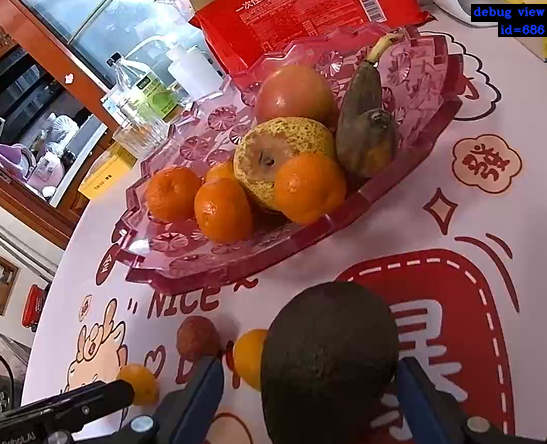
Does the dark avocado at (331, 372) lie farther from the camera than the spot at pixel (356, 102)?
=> No.
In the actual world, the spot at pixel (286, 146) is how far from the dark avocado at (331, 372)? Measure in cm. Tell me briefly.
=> 13.8 cm or so.
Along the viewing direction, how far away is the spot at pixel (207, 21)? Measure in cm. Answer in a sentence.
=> It's about 34.5 cm away.
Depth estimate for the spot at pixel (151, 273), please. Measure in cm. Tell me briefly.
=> Around 16.9 cm.
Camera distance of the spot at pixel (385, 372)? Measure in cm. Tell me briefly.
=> Around 9.4 cm.
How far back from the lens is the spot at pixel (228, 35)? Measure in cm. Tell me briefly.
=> Depth: 35.8 cm.
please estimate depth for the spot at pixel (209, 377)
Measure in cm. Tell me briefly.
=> Depth: 9.6 cm.
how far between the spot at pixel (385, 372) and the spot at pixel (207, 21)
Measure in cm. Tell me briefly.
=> Close to 42.7 cm.
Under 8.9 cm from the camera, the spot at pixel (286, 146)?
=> No.
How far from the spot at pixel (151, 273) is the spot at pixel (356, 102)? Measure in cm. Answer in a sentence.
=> It's about 17.0 cm.
